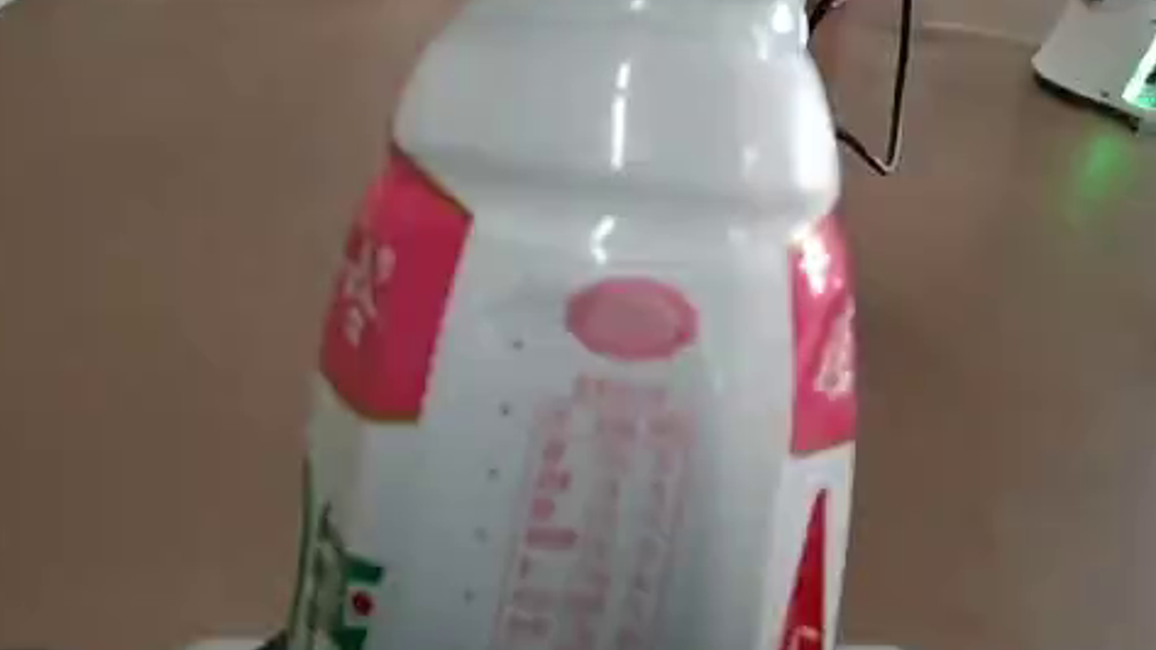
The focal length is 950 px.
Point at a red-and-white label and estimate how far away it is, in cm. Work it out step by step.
Pixel: (411, 228)
Opposite edges: (359, 414), (424, 173)
Span in the image = √((424 − 359)² + (414 − 173)²) = 250 px
Real span ≈ 2.3 cm
Distance = focal length × real span / span in the image = 950 × 2.3 / 250 = 8.7 cm
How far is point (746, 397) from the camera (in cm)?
8.8
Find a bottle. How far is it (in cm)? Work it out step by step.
Pixel: (575, 511)
Opposite edges: (342, 266), (851, 316)
Span in the image = √((851 − 342)² + (316 − 266)²) = 511 px
Real span ≈ 5.1 cm
Distance = focal length × real span / span in the image = 950 × 5.1 / 511 = 9.5 cm
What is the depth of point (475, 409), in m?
0.086
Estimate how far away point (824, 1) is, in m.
1.060
